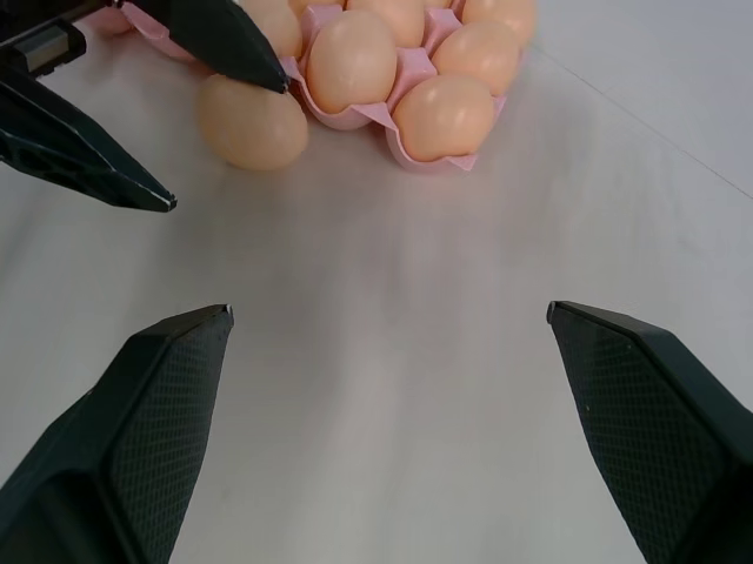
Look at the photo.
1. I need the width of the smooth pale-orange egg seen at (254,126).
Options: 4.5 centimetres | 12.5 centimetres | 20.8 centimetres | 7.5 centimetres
4.5 centimetres
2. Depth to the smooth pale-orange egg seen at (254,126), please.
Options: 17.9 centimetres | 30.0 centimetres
17.9 centimetres
